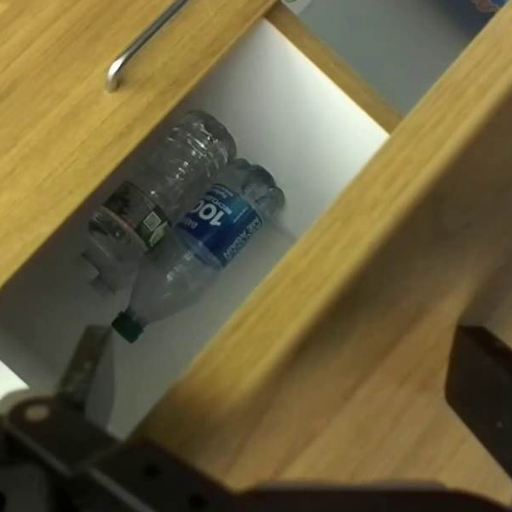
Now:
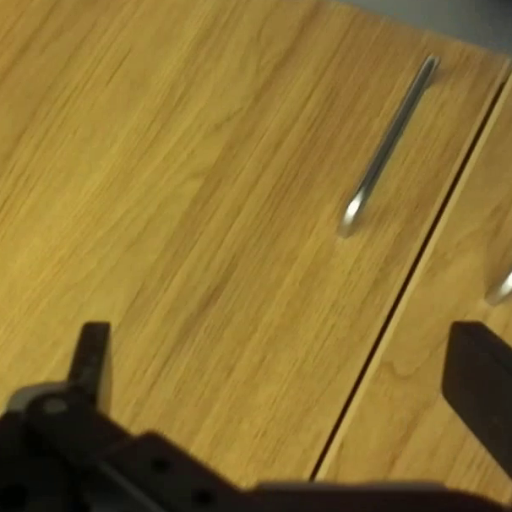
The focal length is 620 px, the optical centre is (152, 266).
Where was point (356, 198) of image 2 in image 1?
[120, 59]
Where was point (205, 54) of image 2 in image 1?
out of view
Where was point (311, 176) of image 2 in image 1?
[100, 31]
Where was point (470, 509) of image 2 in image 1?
on the gripper
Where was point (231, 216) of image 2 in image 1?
[23, 45]
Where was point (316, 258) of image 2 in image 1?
[81, 101]
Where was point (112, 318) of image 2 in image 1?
out of view
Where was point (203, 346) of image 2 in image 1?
out of view
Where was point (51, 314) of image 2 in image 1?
out of view
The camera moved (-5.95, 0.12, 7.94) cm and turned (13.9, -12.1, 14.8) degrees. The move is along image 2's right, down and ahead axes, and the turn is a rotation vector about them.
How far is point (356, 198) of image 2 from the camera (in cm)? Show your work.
In image 1: (120, 59)
Lens distortion: small
With the camera's turn undone = (120, 59) rotated by (-13.9, 12.1, -14.8) degrees = (218, 213)
Disparity in x = 218 − 356 = -138 px
Pixels from centre = 218 − 152 = 66 px
Depth = (focal length × move right − pixels from centre × move ahead) ÷ disparity = (620 × (-5.95) − 66 × 7.94) ÷ (-138) = (-3689 − 524.04) ÷ (-138) = -4213.04 ÷ (-138) = 30.5 cm
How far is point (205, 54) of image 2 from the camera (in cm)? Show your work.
In image 1: out of view, so can't triangulate
Depth by eye ≈ 38.0 cm
